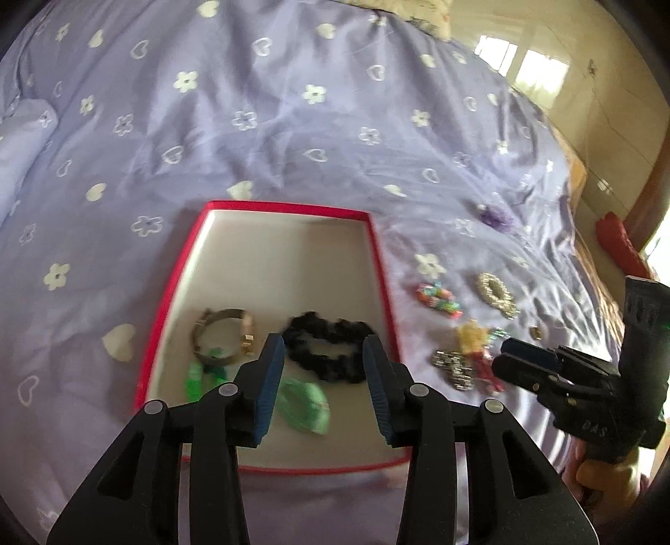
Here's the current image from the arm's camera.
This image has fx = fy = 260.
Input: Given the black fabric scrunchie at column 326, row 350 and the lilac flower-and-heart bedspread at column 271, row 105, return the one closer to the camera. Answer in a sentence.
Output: For the black fabric scrunchie at column 326, row 350 versus the lilac flower-and-heart bedspread at column 271, row 105, closer to the camera is the black fabric scrunchie.
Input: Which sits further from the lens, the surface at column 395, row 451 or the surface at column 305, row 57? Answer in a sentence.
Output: Ranking the surface at column 305, row 57 and the surface at column 395, row 451 by depth, the farther comes out as the surface at column 305, row 57.
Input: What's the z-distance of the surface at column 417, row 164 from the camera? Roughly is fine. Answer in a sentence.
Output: The camera sees the surface at column 417, row 164 at a depth of 48 cm.
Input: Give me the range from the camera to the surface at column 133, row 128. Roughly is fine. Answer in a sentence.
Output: The depth of the surface at column 133, row 128 is 31 cm.
